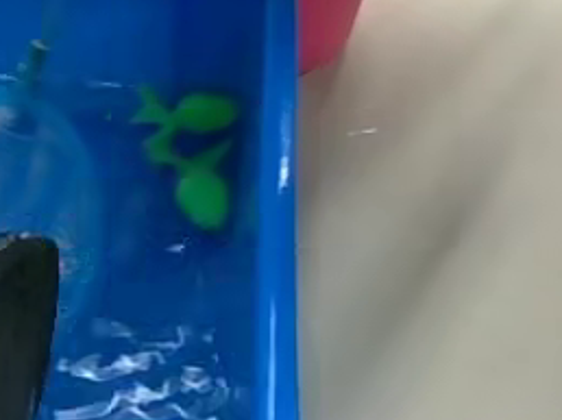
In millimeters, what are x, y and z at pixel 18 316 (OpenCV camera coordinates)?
(-25, 10, 84)

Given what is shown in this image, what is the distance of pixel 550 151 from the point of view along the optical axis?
369mm

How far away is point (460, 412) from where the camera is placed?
278mm

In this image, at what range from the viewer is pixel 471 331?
0.300 meters

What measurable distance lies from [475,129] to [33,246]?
307 mm

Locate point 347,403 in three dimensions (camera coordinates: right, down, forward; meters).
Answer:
(0.021, 0.063, 0.274)

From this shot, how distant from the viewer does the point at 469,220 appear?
0.336m

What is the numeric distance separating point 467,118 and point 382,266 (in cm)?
9.8

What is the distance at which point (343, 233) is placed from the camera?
12.71 inches

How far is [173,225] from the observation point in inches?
11.37

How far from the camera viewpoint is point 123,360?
0.830 feet

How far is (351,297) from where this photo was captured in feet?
0.995

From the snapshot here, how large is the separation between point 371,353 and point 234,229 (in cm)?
6.3

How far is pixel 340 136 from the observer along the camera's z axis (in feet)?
1.171

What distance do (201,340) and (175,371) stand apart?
1.3 centimetres

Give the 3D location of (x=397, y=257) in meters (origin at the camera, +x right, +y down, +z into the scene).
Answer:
(0.044, 0.018, 0.319)
